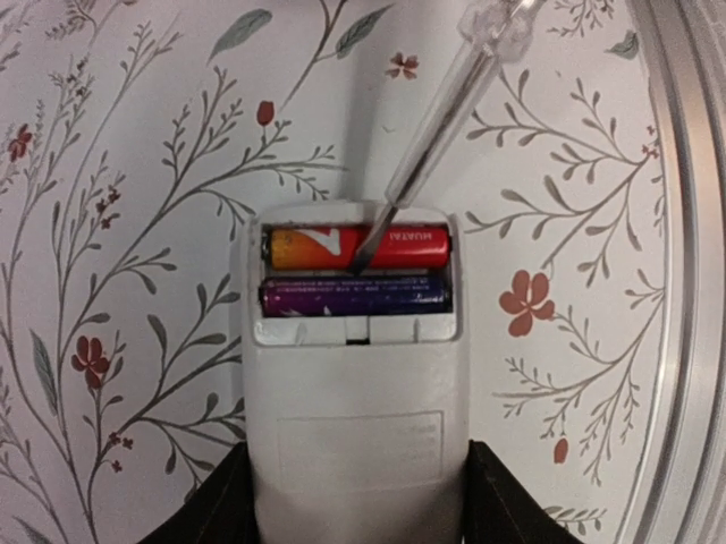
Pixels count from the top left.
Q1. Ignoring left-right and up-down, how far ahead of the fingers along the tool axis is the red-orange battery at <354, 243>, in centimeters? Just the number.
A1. 2.1

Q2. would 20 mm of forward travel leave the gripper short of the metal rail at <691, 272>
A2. Yes.

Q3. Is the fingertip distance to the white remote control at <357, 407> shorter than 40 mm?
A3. Yes.

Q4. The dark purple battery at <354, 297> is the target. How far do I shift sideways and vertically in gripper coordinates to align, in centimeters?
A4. 0.2 to the left, then 4.3 up

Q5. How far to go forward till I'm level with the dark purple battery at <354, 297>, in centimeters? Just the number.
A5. 1.4

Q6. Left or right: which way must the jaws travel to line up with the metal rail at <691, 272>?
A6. right

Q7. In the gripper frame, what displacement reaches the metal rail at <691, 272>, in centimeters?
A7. 12.3 to the right, then 3.9 up, then 3.5 forward

